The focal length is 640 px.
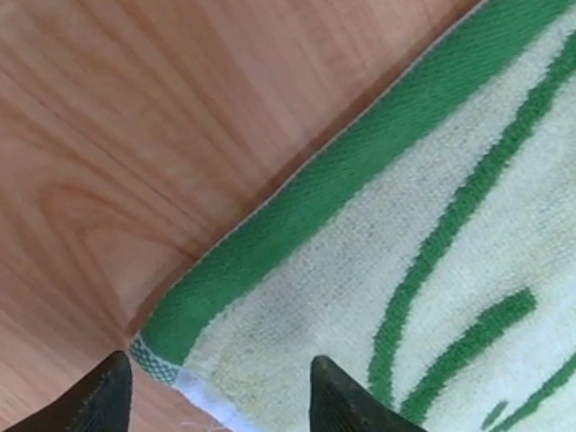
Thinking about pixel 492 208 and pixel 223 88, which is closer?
pixel 223 88

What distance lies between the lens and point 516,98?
0.470 ft

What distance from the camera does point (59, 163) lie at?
4.73 inches

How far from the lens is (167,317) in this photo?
141mm

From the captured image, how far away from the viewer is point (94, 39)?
0.112 m

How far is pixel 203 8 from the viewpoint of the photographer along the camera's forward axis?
0.381 feet

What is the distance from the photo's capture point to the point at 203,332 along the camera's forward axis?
146mm

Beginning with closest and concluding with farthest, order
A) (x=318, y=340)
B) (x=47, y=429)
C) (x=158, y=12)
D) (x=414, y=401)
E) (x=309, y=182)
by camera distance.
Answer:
(x=47, y=429)
(x=158, y=12)
(x=309, y=182)
(x=318, y=340)
(x=414, y=401)

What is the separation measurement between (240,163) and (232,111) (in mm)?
11

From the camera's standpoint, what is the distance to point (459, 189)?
150 millimetres

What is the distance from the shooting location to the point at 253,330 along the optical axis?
0.152 m

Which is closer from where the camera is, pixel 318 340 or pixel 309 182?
pixel 309 182

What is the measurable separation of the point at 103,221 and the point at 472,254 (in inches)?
3.57

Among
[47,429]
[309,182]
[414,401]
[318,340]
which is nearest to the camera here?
[47,429]

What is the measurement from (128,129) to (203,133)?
0.049 ft

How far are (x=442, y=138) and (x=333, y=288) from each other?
1.64 inches

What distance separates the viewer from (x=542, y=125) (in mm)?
149

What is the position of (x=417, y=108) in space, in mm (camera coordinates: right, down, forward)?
(26, -22, 137)

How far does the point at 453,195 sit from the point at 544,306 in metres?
0.052

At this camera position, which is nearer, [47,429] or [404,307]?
[47,429]

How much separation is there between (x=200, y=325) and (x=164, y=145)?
0.044 m

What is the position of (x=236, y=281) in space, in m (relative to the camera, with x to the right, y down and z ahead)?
(-0.012, 0.015, 0.144)

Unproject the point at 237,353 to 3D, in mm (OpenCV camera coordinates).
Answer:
(-13, 34, 154)
